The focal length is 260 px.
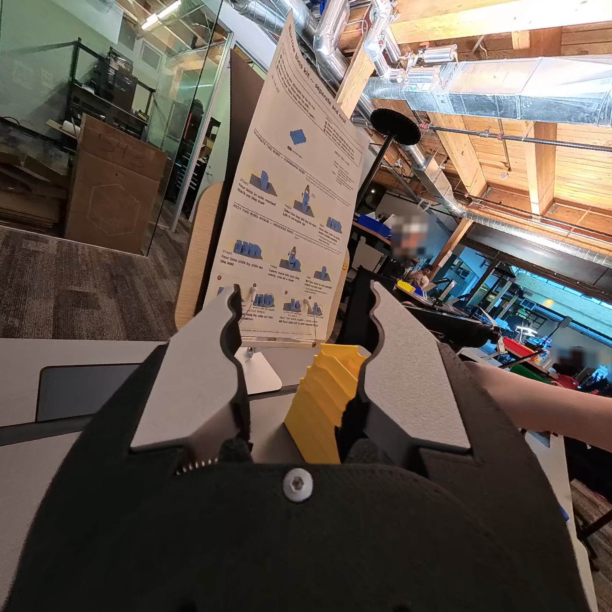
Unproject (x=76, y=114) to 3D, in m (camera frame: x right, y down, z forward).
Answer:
(-3.673, -3.070, 4.118)

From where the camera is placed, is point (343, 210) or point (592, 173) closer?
point (343, 210)

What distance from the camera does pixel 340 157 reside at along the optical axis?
49.1 centimetres

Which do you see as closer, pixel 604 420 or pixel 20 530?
pixel 20 530

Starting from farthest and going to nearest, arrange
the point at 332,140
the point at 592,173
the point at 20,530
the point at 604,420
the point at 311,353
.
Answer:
the point at 592,173
the point at 311,353
the point at 332,140
the point at 604,420
the point at 20,530

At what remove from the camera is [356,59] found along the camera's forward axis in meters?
2.609

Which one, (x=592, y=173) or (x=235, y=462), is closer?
(x=235, y=462)

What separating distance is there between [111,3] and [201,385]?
6511mm

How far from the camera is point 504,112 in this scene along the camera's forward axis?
226.6 cm

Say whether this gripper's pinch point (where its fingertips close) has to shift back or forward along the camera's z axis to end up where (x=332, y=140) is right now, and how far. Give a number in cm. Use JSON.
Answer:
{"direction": "forward", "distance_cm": 31.6}

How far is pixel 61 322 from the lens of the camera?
1.350 m

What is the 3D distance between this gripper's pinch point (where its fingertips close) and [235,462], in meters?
0.110

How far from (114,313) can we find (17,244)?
0.920m

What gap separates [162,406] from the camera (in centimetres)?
6.9

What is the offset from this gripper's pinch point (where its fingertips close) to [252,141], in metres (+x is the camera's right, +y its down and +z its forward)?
(-0.072, -0.210, 0.197)

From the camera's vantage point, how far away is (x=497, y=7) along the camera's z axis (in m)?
1.811

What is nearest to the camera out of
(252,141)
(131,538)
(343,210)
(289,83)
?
(131,538)

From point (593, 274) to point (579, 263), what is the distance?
306mm

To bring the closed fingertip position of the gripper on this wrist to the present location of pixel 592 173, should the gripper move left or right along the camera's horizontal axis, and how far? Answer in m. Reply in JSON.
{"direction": "right", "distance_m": 4.218}

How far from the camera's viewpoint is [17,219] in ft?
6.317

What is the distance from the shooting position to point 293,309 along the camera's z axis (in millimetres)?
479

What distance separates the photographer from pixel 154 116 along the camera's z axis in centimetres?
422.2

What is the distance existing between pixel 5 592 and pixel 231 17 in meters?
4.317

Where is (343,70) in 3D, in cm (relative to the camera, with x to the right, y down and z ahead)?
(39.9, -253.6, 276.2)

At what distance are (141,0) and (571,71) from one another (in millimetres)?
5388

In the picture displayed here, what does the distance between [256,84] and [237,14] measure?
380.8 cm

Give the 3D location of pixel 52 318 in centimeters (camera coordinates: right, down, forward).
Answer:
(-133.0, 6.8, 134.5)
